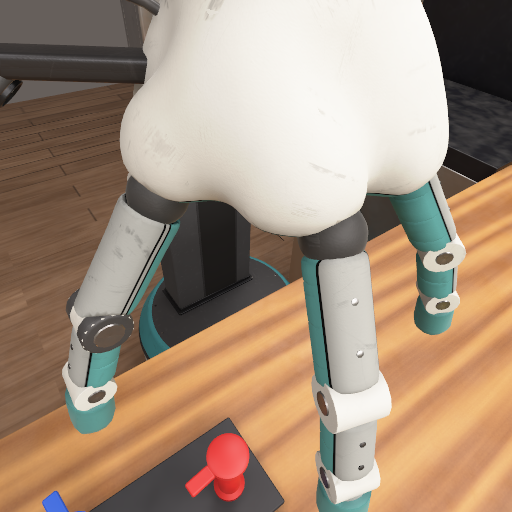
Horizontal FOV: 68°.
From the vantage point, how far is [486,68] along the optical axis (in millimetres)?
1149

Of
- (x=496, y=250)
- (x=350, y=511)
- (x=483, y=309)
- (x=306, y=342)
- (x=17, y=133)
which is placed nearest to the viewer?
(x=350, y=511)

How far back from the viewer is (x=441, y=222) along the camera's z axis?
14.8 cm

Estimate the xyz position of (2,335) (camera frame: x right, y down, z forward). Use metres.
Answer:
(-1.022, 0.320, 1.526)

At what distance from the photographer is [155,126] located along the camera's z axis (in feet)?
0.303

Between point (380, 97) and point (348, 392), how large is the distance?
0.255ft

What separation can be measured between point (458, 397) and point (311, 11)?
48.9 centimetres

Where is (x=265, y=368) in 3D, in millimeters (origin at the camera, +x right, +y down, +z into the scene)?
(12, 140, 470)

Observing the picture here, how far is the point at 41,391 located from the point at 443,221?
1.561m

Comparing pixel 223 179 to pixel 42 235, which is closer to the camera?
pixel 223 179

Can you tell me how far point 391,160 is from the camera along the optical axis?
3.94 inches

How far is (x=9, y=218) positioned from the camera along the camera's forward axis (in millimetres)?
2067

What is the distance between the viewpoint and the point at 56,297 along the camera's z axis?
1677 millimetres

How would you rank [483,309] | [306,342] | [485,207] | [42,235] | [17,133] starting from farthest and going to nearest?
[17,133] → [42,235] → [485,207] → [483,309] → [306,342]

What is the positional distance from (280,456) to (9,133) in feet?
10.529

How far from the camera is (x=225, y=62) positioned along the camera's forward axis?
8.1 centimetres

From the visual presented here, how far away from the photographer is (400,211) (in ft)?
0.485

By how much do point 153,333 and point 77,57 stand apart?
4.004ft

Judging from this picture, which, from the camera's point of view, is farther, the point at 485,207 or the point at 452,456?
the point at 485,207

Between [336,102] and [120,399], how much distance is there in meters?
0.437

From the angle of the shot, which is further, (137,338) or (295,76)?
(137,338)

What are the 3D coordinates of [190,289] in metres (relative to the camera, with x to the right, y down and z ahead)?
(-0.220, 0.113, 1.273)

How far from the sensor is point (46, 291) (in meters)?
1.700
